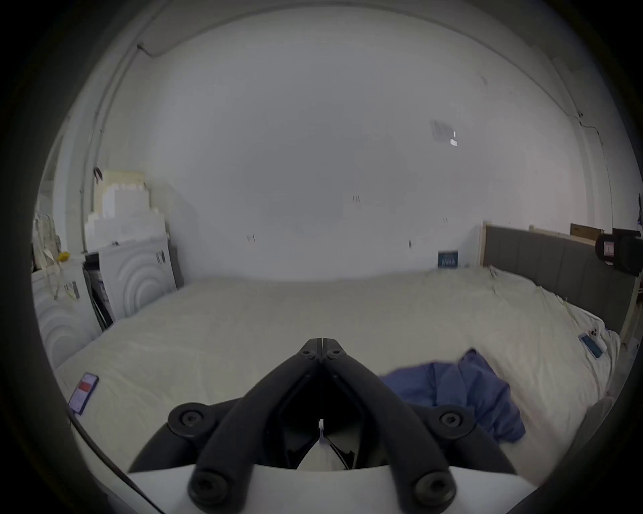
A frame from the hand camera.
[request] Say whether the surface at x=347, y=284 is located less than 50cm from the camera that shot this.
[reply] No
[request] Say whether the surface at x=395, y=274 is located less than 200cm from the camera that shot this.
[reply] Yes
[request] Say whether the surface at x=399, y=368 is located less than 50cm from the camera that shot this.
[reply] Yes
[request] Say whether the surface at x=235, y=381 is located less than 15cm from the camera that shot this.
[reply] No
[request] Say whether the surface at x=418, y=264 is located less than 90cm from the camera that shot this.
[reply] No
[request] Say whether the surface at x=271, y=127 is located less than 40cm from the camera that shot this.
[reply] No
